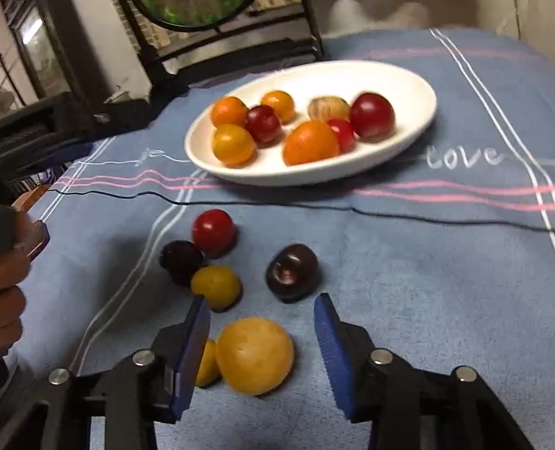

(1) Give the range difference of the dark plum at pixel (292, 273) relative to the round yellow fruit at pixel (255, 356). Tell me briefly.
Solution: 0.036 m more distance.
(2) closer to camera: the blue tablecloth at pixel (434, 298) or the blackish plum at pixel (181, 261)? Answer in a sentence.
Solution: The blue tablecloth is the nearer one.
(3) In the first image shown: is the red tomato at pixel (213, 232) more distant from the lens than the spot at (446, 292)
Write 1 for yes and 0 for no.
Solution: 1
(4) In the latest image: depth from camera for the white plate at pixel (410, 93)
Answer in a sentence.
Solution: The camera is 0.255 m from the white plate at pixel (410, 93).
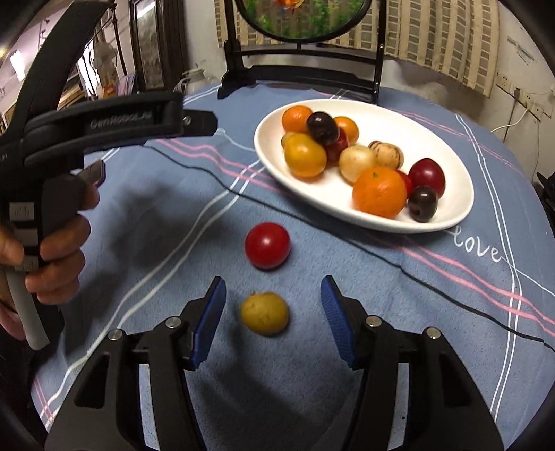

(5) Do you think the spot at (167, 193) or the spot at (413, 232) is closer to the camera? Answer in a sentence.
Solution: The nearer one is the spot at (413, 232).
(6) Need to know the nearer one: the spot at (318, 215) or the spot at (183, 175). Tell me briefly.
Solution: Going with the spot at (318, 215).
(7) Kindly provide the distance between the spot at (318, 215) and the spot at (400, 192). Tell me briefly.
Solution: Approximately 0.070 m.
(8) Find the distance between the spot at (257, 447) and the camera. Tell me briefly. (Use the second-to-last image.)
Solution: 0.107 m.
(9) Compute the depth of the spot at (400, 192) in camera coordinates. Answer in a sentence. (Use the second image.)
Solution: It's roughly 0.134 m from the lens.
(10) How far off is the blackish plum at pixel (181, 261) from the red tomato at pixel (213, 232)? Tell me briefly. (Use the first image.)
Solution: Roughly 0.030 m in a straight line.
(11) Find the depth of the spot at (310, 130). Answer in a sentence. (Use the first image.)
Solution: It's roughly 0.200 m from the lens.
